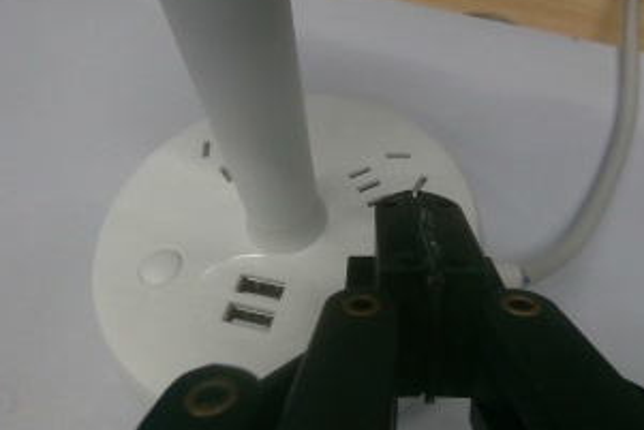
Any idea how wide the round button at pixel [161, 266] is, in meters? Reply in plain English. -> A gripper closing on the round button at pixel [161, 266] needs an opening of about 0.012m.
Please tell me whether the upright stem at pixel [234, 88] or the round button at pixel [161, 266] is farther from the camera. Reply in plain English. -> Measured from the camera, the farther of the upright stem at pixel [234, 88] and the round button at pixel [161, 266] is the round button.
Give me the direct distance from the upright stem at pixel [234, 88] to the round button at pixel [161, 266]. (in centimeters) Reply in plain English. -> The Euclidean distance from the upright stem at pixel [234, 88] to the round button at pixel [161, 266] measures 6.7cm.
